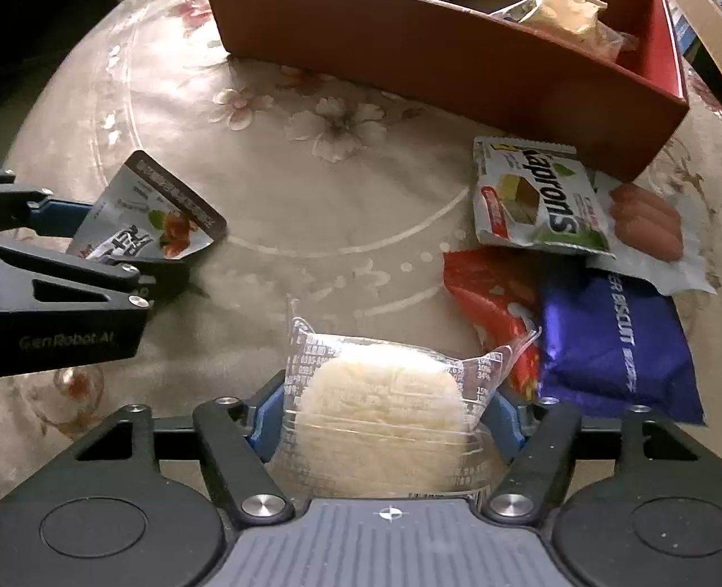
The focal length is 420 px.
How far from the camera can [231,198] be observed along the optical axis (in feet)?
0.667

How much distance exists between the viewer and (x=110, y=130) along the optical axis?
230 mm

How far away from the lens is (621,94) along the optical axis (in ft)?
0.493

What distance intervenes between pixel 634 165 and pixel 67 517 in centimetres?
25.7

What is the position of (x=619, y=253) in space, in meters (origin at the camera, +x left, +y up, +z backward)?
(-0.112, 0.017, -0.157)

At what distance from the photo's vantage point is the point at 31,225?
140 mm

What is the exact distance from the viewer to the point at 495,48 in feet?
0.544

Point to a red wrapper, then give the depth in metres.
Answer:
(480, 292), 0.162 metres

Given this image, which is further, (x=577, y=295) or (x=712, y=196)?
(x=712, y=196)

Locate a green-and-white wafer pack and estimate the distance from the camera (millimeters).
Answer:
(537, 197), 161 millimeters

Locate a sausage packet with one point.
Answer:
[644, 225]

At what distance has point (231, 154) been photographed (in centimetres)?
21.4

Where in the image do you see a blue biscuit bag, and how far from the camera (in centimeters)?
(616, 344), 13.3 centimeters

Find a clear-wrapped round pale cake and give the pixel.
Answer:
[380,411]

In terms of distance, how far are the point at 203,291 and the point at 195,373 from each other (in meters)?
0.038

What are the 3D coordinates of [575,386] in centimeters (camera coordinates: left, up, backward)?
(-7.4, -3.3, -13.1)

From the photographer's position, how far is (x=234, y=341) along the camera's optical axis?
0.578 ft

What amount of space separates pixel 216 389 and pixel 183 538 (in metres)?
0.126

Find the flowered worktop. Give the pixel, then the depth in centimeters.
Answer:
[334, 197], 20.1 centimeters

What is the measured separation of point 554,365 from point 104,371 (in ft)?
0.632

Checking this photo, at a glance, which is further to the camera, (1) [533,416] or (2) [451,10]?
(2) [451,10]

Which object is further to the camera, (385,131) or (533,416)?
(385,131)

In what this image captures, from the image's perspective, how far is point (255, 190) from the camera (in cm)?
20.4
